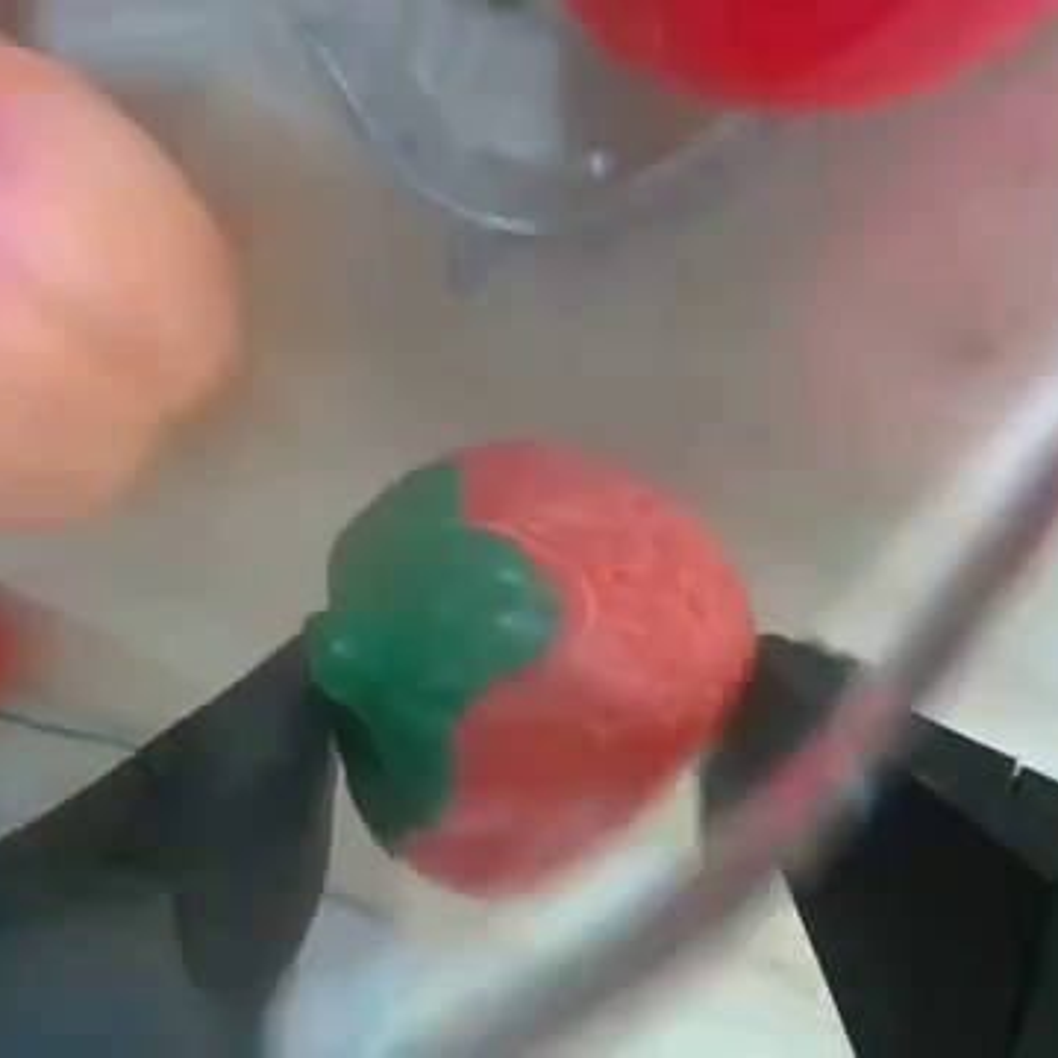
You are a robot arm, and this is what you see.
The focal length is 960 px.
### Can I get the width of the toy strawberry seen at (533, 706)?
4.1 centimetres

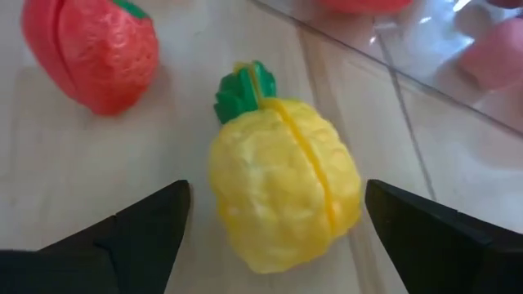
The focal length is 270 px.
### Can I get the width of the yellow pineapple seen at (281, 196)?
4.3 centimetres

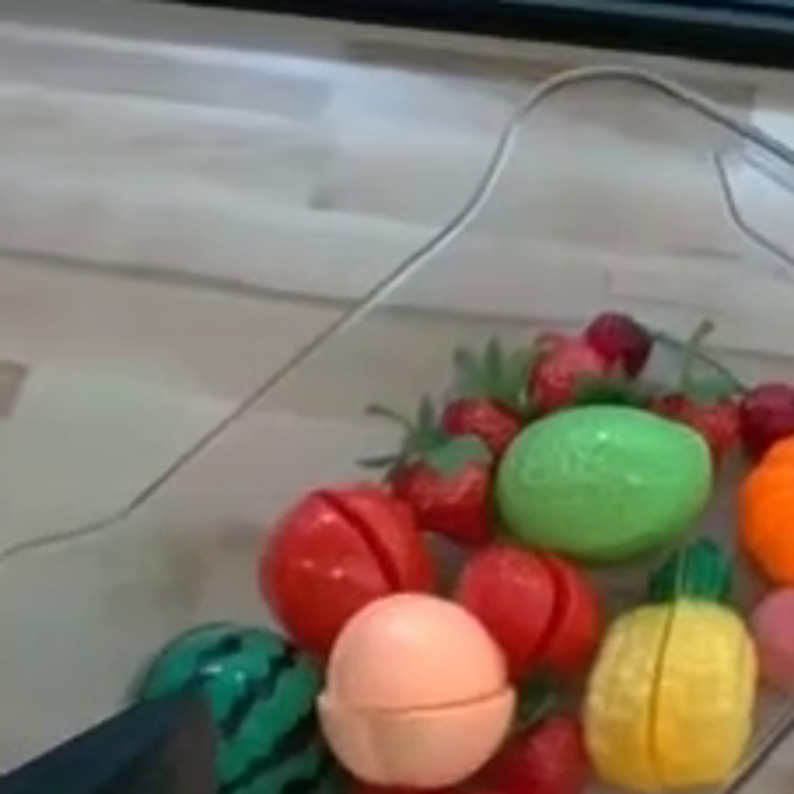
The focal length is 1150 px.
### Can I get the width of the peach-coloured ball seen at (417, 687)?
5.1 centimetres

